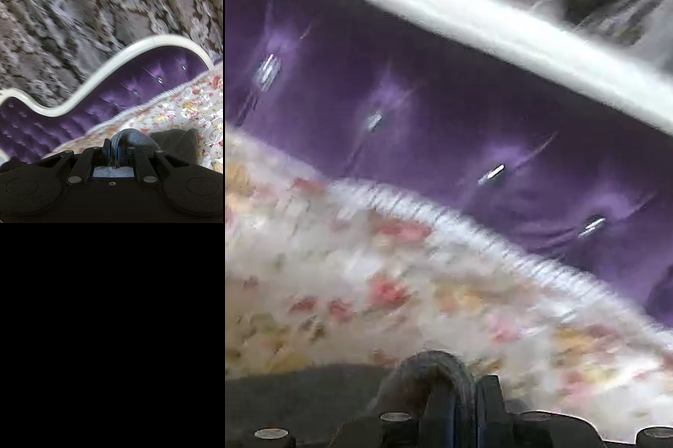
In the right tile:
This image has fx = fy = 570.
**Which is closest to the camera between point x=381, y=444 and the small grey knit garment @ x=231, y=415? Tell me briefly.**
Point x=381, y=444 is the nearer one.

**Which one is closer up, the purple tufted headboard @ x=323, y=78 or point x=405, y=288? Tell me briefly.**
Point x=405, y=288 sits closer.

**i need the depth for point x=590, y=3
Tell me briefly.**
Maybe 41.9 cm.

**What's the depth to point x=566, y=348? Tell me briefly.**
It's 35.6 cm away.

